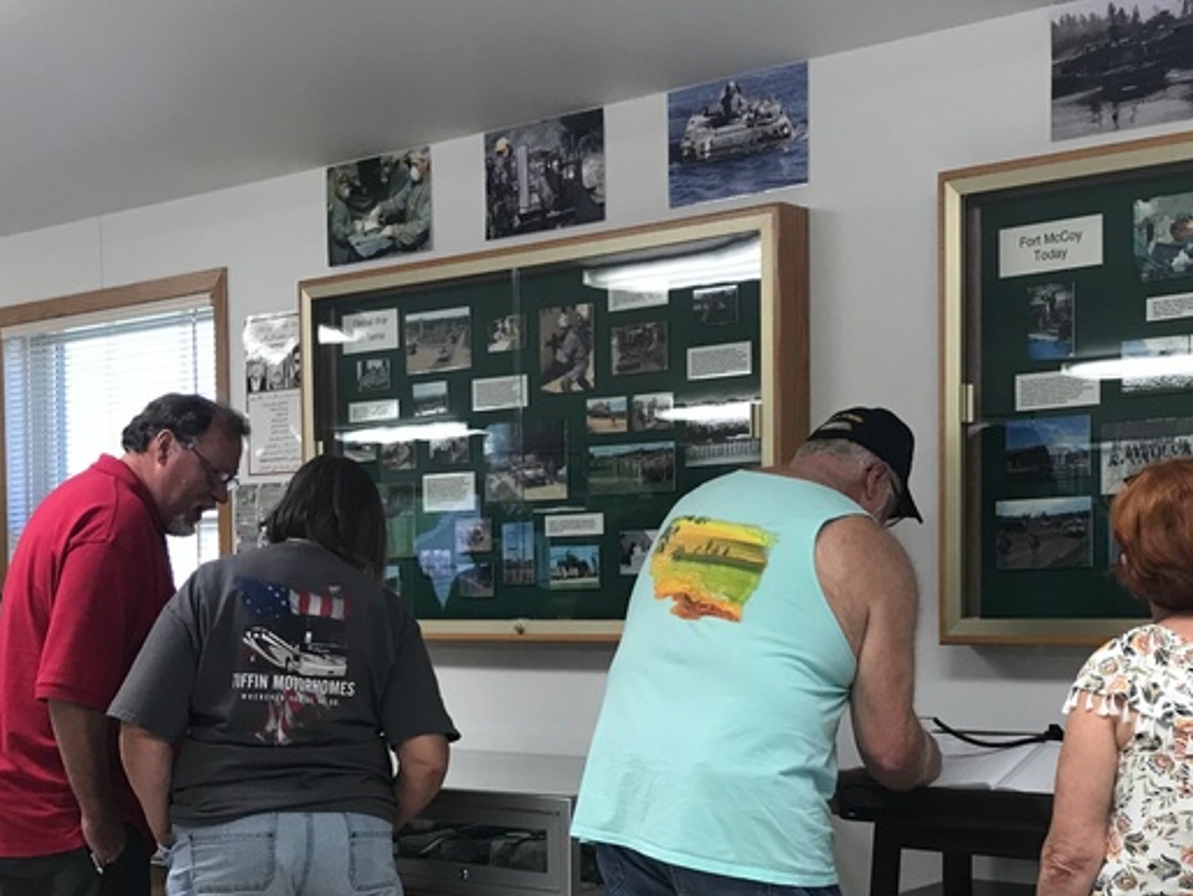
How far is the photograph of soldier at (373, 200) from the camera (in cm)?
437.1
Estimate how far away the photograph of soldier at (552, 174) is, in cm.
406.6
